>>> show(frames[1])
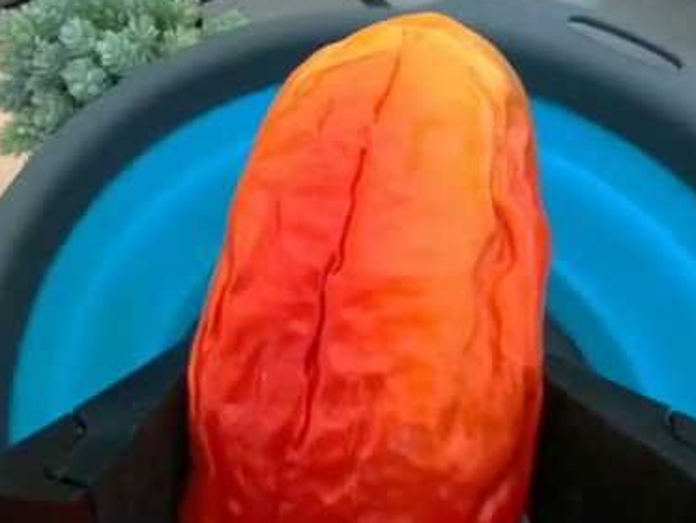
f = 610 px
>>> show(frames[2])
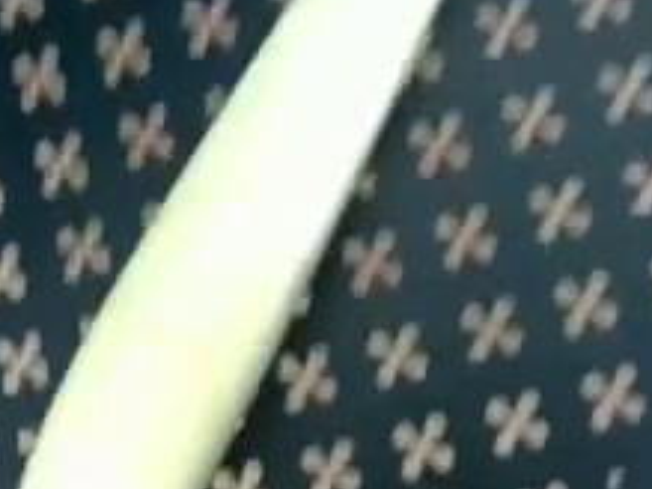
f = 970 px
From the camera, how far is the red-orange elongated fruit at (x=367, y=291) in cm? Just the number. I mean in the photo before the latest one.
7.8
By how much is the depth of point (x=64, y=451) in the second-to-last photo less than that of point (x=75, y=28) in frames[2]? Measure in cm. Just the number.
6.3
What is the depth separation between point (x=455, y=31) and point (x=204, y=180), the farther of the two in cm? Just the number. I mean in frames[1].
6.8
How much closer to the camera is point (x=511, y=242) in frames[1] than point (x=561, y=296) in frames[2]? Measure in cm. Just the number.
2.7
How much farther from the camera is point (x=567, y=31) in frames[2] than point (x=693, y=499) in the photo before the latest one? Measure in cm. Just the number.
5.6
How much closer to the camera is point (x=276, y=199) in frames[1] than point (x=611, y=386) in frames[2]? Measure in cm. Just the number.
2.6
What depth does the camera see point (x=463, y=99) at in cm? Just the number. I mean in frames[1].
9.0
